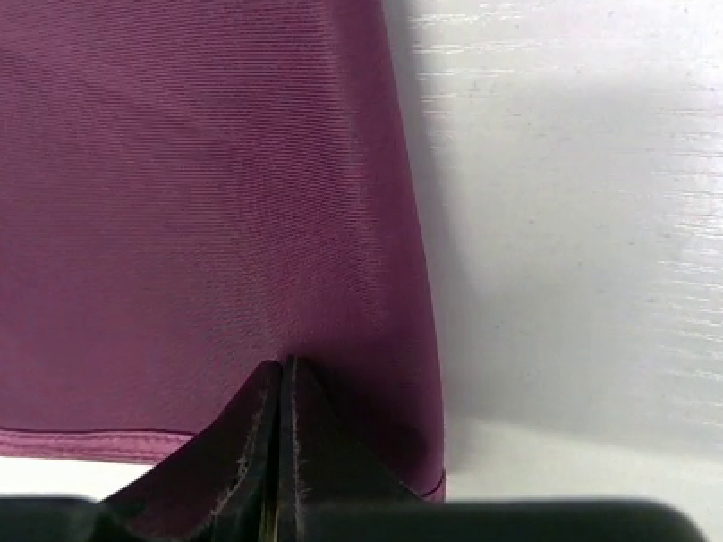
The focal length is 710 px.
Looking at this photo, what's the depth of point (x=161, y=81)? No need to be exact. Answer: That's 12 cm.
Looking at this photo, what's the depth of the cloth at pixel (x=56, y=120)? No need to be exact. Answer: That's 13 cm.
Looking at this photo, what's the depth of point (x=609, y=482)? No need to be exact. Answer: That's 15 cm.
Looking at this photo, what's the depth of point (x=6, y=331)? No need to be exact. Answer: That's 16 cm.
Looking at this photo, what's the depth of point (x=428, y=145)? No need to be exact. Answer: That's 12 cm.
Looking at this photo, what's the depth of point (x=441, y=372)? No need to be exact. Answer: That's 15 cm.
